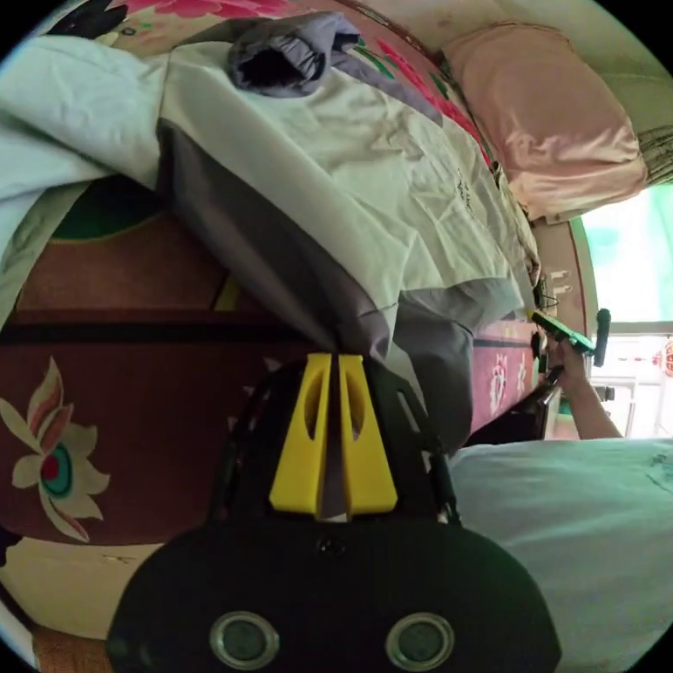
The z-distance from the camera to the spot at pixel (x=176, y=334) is 17cm.
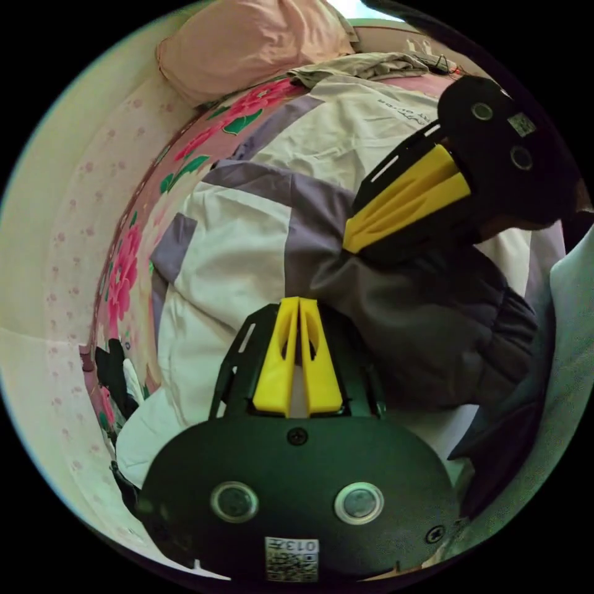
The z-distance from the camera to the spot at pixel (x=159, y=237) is 38cm.
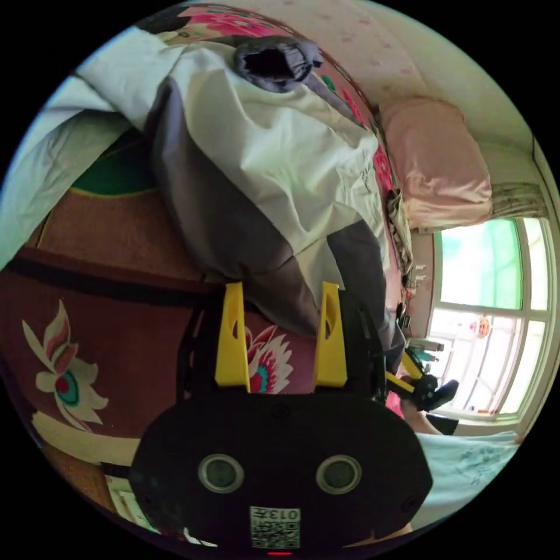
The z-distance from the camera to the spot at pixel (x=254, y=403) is 5cm.
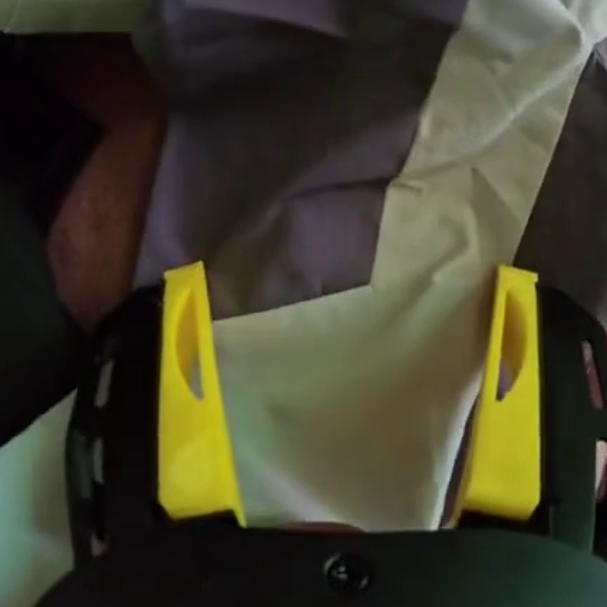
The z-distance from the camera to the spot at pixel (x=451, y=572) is 5cm.
